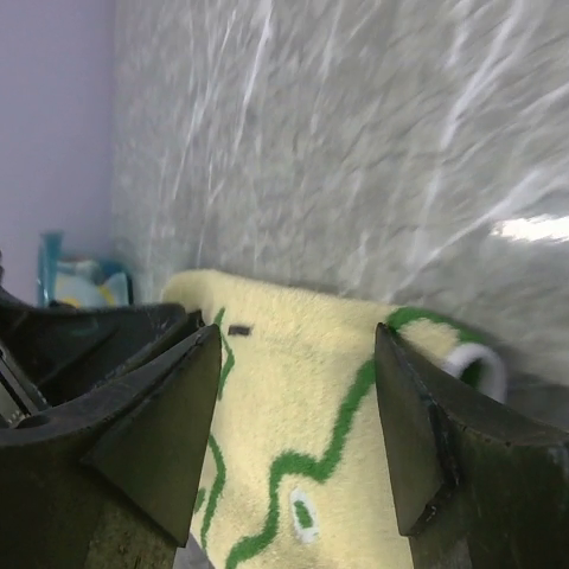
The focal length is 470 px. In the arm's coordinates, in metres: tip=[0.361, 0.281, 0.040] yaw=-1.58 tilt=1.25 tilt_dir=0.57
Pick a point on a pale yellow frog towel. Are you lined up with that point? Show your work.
Pale yellow frog towel: at (294, 494)
Spot straight below the gripper: (356, 337)
Offset right in the picture ≈ -0.034 m
Offset up in the picture ≈ -0.064 m
Picture right, in the arm's axes = (cos(yaw), sin(yaw)) = (cos(-1.58), sin(-1.58)) = (-0.009, -1.000)
Picture up, in the arm's axes = (-sin(yaw), cos(yaw)) = (1.000, -0.009)
Move = offset right * picture right + offset up * picture up = -0.034 * (-0.009, -1.000) + (-0.064) * (1.000, -0.009) = (-0.064, 0.035) m
Target = tip + move = (0.361, 0.281) + (-0.064, 0.035) = (0.297, 0.316) m
Length of the move = sqrt((-0.064)^2 + 0.035^2) = 0.073 m
Lined up (within 0.02 m)? 0.073 >= 0.02, so no
